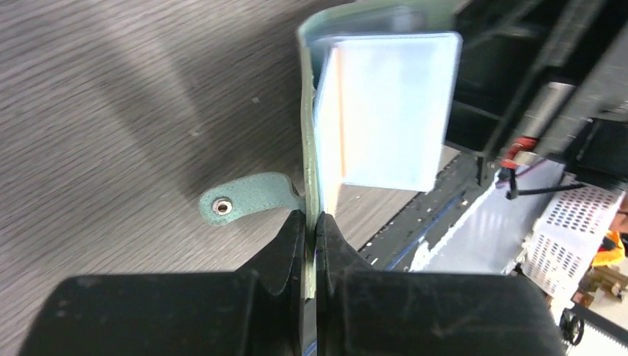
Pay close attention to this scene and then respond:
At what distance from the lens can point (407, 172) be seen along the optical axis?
0.560 ft

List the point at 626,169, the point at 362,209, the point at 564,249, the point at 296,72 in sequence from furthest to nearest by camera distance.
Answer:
the point at 564,249 > the point at 626,169 > the point at 362,209 > the point at 296,72

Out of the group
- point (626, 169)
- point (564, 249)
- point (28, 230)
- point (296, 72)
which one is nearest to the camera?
point (28, 230)

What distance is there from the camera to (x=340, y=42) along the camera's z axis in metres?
0.144

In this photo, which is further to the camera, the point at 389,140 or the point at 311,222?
the point at 389,140

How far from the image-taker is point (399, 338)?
30 millimetres

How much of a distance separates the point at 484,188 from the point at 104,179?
431 mm

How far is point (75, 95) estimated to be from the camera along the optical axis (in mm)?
118

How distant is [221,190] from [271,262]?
0.090m

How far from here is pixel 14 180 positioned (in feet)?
0.381

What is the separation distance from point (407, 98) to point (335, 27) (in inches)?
1.94

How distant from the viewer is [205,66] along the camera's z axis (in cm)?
14.4

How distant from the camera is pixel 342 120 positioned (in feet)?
0.525

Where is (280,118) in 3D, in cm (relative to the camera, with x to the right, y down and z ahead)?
(-1.8, -3.2, 18.1)

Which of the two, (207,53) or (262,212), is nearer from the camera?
(207,53)

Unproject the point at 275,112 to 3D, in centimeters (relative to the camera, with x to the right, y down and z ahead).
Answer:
(-2.0, -3.5, 17.8)

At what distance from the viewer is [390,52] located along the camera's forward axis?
14.2 cm

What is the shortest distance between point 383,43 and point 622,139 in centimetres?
34.1

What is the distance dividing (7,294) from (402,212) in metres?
0.280

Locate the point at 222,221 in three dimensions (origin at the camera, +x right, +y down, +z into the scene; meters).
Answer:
(-0.048, 0.023, 0.175)

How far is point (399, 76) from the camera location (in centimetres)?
14.6

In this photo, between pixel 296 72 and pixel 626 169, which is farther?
pixel 626 169
